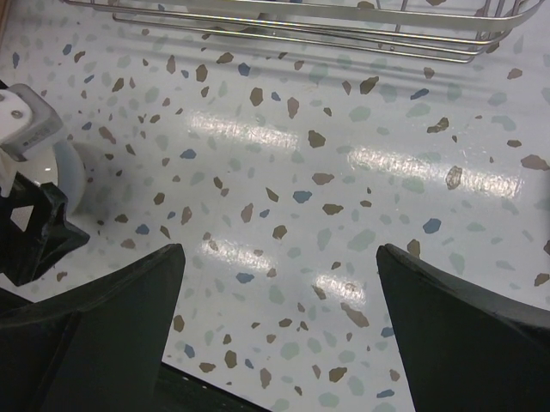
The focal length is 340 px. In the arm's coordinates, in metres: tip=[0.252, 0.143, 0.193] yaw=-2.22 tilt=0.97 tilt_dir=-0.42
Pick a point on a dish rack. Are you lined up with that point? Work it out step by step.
Dish rack: at (438, 38)
Going straight down, the gripper lands at: (338, 240)
Gap right in the picture ≈ 0.090 m
Gap up in the picture ≈ 0.176 m
Picture right, in the arm's axes = (cos(yaw), sin(yaw)) = (cos(-2.22), sin(-2.22)) = (-0.605, -0.797)
Picture up, in the arm's axes = (-sin(yaw), cos(yaw)) = (0.797, -0.605)
Move = gap right * picture right + gap up * picture up = 0.090 * (-0.605, -0.797) + 0.176 * (0.797, -0.605) = (0.086, -0.178) m
New position = tip + move = (0.252, 0.143) + (0.086, -0.178) = (0.338, -0.035) m
Distance to move = sqrt(0.086^2 + (-0.178)^2) = 0.198 m
Lined up (within 0.02 m)? 0.198 >= 0.02, so no
